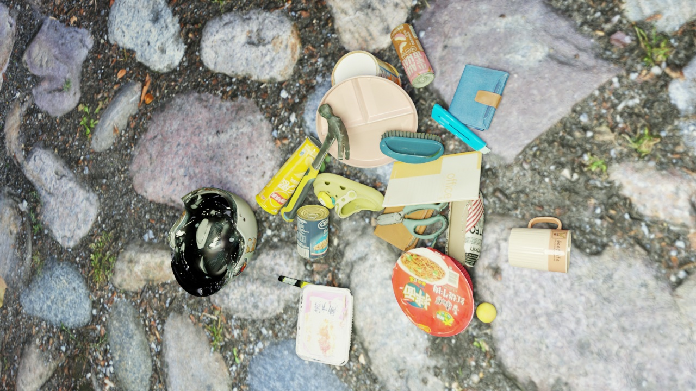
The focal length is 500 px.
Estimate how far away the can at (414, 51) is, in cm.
116.2
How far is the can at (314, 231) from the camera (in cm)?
118.5
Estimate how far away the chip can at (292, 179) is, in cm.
125.9
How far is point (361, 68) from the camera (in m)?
1.122
